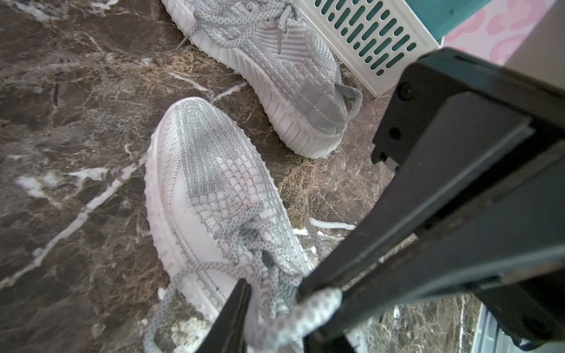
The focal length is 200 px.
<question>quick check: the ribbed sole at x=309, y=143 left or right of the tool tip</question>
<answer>I'd say right.</answer>
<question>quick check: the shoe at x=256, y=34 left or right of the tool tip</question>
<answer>I'd say left.</answer>
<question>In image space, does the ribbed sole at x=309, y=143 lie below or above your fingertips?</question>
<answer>The ribbed sole at x=309, y=143 appears above the fingertips in the photo.</answer>
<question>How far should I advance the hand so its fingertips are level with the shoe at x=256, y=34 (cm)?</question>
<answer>Close to 13.4 centimeters.</answer>
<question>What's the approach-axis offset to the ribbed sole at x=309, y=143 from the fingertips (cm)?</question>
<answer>The ribbed sole at x=309, y=143: 11.9 centimeters.</answer>
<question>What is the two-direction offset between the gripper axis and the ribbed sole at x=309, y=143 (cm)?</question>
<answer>Move 3.2 centimeters right and 2.8 centimeters up.</answer>
